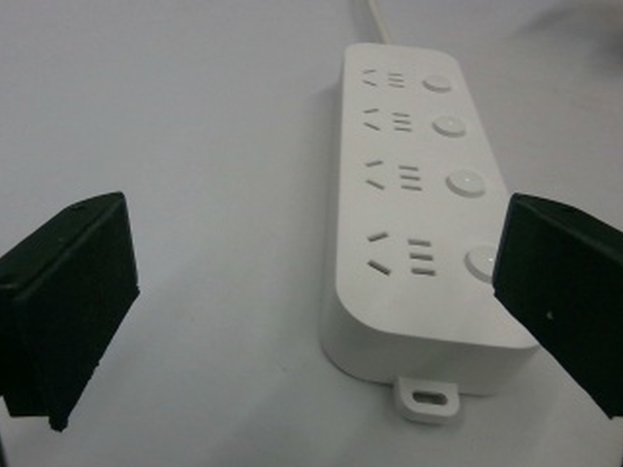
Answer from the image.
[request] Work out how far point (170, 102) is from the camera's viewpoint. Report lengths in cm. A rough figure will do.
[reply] 26 cm
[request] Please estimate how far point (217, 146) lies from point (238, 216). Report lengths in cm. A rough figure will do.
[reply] 6 cm
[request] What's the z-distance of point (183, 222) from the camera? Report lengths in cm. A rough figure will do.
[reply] 19 cm
